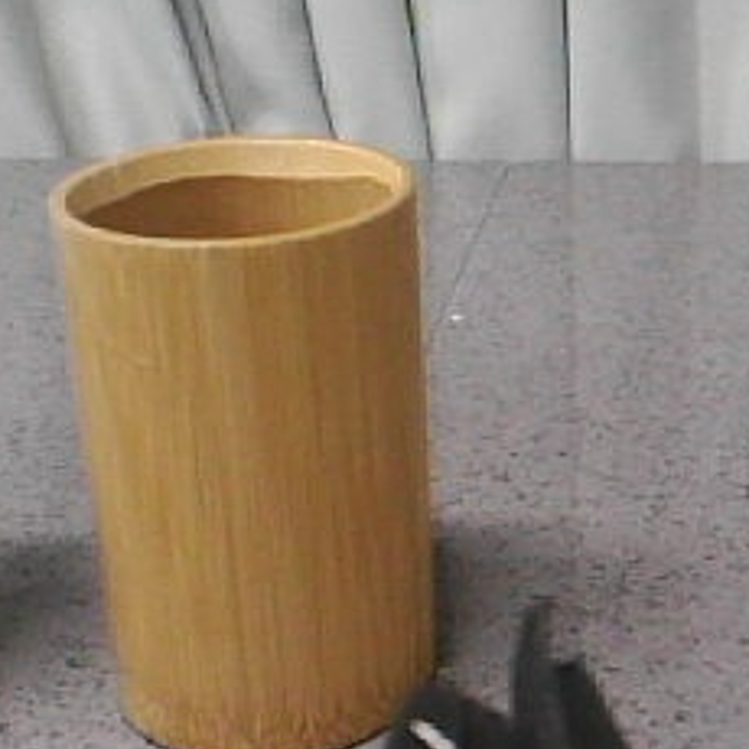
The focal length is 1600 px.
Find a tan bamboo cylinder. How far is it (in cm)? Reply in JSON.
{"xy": [239, 271], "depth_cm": 32.7}
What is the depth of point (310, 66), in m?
0.808
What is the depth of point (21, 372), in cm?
59.4
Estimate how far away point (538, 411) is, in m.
0.543
